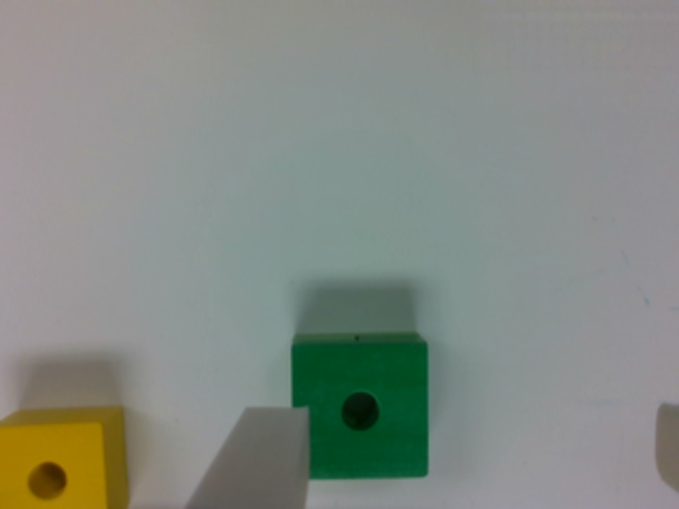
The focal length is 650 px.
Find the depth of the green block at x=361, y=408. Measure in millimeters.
About 283 mm.

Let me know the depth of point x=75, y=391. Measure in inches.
About 11.6 in.

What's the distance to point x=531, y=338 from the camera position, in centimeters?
About 29.9 cm.

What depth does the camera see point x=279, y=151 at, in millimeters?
About 290 mm.

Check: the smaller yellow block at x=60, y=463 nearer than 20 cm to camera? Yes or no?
No.

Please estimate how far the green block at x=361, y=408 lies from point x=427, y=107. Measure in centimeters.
About 13.6 cm.

